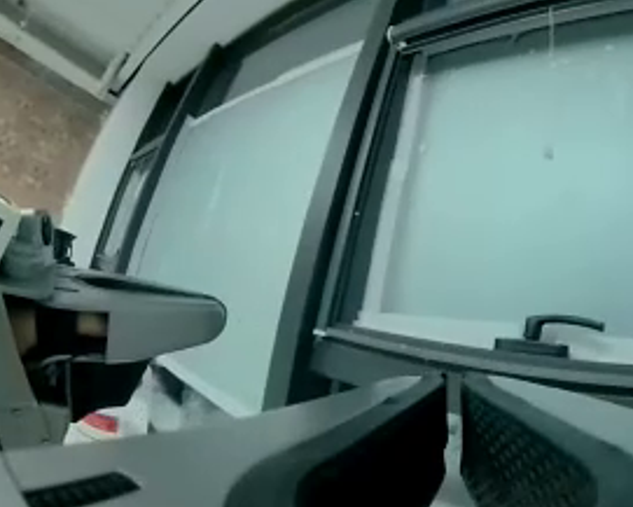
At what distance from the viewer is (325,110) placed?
1.089 metres

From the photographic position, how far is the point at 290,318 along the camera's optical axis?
758 mm

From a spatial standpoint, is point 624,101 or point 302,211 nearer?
point 624,101

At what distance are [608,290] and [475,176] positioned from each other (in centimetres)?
34.8

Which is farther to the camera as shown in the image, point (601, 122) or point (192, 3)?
point (192, 3)

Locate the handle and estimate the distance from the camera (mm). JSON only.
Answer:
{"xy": [538, 325], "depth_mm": 458}

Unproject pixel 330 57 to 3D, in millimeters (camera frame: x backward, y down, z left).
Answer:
(-1190, -703, -14)

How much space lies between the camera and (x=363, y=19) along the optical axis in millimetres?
1215

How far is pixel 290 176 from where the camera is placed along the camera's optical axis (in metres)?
1.111

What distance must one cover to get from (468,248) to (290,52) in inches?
55.47

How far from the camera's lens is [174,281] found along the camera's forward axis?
154.0cm

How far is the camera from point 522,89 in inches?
24.08

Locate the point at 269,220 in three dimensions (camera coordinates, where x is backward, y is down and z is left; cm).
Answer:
(-111.7, -9.7, 14.3)

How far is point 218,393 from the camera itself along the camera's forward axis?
107.8 cm

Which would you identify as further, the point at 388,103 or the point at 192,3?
the point at 192,3

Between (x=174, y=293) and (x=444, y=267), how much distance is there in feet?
1.789

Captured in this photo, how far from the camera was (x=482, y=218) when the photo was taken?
0.614m

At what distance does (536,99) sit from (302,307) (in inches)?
25.68
